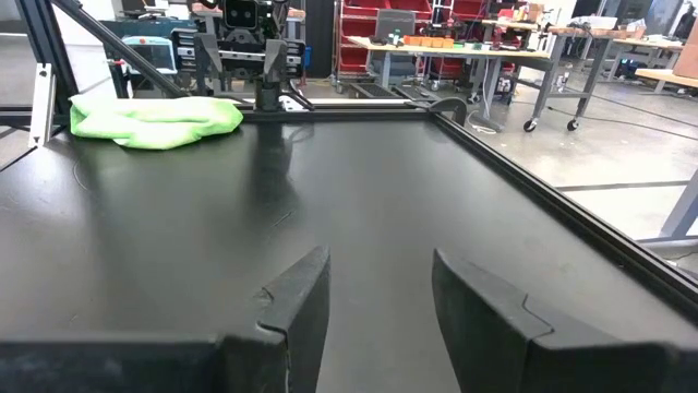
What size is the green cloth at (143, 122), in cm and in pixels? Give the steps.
True span ≈ 28.0 cm
Endpoints: (71, 121), (238, 124)
Apparent span = √((238 − 71)² + (124 − 121)²) = 167 px
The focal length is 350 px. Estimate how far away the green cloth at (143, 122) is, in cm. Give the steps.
Depth = focal length × true span ÷ apparent span = 350 × 28.0 ÷ 167 = 58.7 cm
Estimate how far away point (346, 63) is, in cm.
356.2
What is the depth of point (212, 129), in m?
0.626
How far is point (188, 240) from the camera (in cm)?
37.5
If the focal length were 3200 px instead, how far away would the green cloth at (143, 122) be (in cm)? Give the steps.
Depth = focal length × true span ÷ apparent span = 3200 × 28.0 ÷ 167 = 536.5 cm
